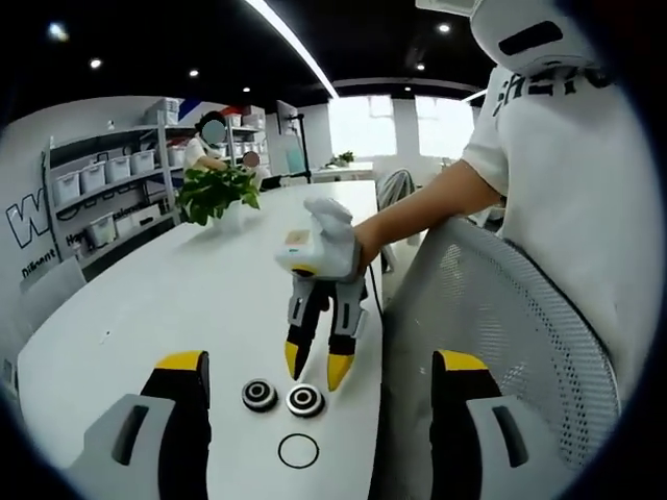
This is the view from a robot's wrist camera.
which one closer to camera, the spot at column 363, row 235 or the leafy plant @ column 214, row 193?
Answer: The spot at column 363, row 235.
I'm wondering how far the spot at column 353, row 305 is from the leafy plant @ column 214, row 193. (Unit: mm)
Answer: About 768 millimetres.
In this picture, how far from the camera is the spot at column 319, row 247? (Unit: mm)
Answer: About 192 millimetres.
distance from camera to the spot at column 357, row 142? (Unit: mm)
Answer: About 5179 millimetres.
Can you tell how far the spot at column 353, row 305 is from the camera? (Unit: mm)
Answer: About 226 millimetres.
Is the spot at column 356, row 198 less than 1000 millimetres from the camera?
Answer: No.
